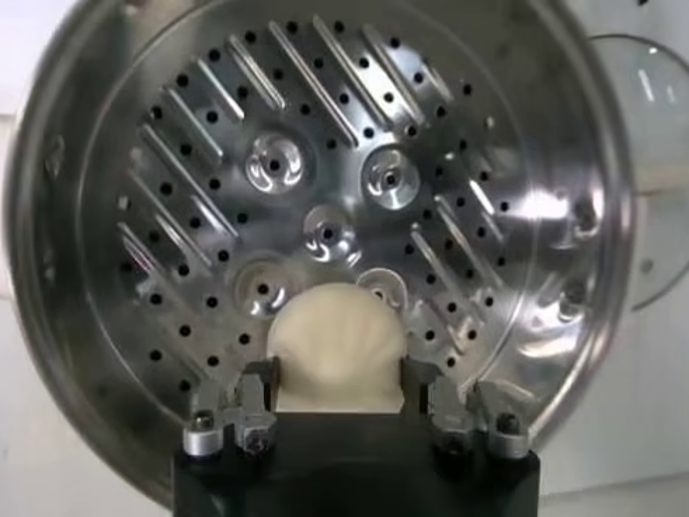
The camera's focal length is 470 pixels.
**Question:** What's the length of the vector from the steamer at pixel 286,211 to the spot at 383,79?
Options: 9.8 centimetres | 4.7 centimetres
**Answer:** 9.8 centimetres

**Question:** What's the length of the vector from the spot at 178,328 to the baozi at pixel 334,349?
Options: 6.8 centimetres | 25.7 centimetres | 10.6 centimetres | 16.5 centimetres
**Answer:** 10.6 centimetres

**Question:** Between the spot at 209,75 and the spot at 591,313, how far is it?
Options: 14.5 centimetres | 25.1 centimetres
**Answer:** 25.1 centimetres

**Question:** Please identify which of the spot at 296,361 and the steamer at pixel 286,211 is nearest the camera.
Options: the spot at 296,361 | the steamer at pixel 286,211
**Answer:** the spot at 296,361

**Question:** How far is the baozi at pixel 334,349 from me, looking through this camera?
Options: 22.5 centimetres | 75.3 centimetres | 41.2 centimetres
**Answer:** 22.5 centimetres

